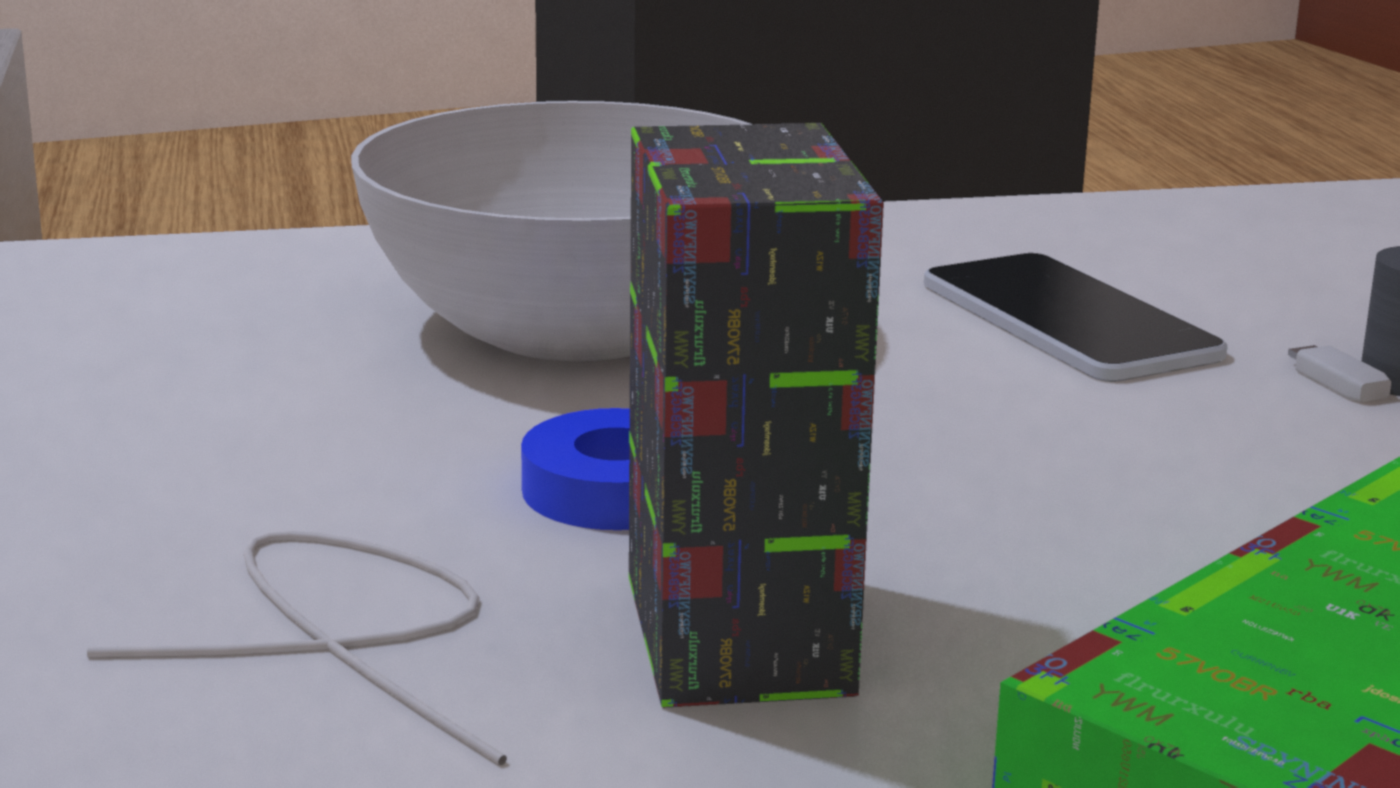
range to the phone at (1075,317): 97.2 cm
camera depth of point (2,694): 65.5 cm
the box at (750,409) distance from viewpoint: 62.1 cm
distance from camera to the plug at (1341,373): 90.6 cm
